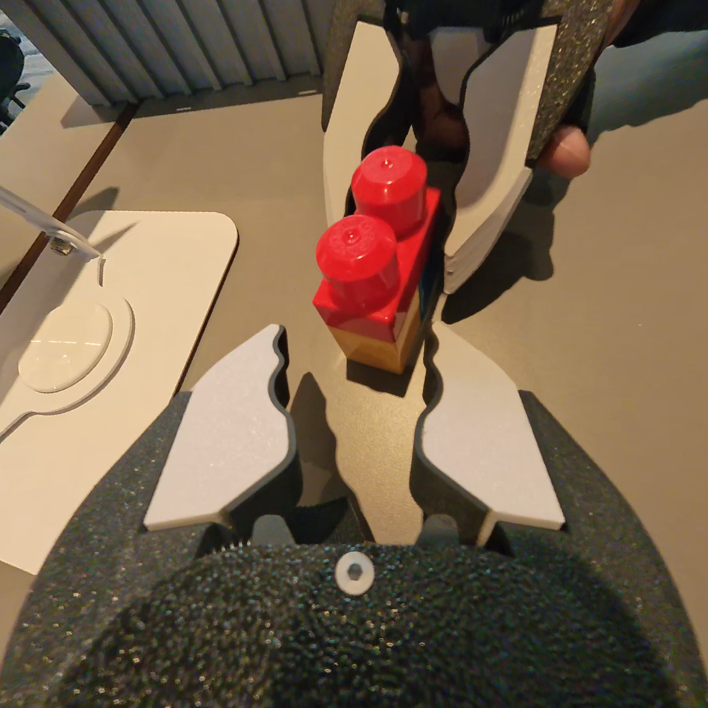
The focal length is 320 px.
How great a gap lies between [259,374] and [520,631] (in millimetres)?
80

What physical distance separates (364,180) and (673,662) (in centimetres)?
12.7

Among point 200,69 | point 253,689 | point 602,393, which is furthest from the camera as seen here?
point 200,69

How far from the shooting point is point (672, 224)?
0.525 ft

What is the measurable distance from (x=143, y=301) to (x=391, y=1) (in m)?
0.204

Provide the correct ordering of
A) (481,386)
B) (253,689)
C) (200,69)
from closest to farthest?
(253,689)
(481,386)
(200,69)

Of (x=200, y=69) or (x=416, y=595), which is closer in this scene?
(x=416, y=595)

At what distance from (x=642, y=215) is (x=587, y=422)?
0.117 meters

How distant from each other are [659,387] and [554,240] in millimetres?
86

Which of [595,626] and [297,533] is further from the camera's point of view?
[297,533]

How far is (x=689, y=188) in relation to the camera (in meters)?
0.165

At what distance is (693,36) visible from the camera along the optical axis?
8.03 inches

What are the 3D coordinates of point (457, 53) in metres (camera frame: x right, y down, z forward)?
(0.044, -0.127, 0.136)

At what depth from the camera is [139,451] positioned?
7.3 cm

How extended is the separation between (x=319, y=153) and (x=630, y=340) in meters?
0.227

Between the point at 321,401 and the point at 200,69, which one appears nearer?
the point at 321,401

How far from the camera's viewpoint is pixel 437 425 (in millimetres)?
79

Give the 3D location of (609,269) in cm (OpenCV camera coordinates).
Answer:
(12.6, -4.2, 15.8)

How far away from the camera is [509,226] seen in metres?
0.180

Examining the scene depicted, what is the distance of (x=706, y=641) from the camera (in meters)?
0.104

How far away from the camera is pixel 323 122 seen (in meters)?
0.148

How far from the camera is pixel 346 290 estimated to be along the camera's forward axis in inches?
4.13

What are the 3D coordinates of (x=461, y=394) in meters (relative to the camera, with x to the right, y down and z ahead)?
(0.030, 0.011, 0.089)
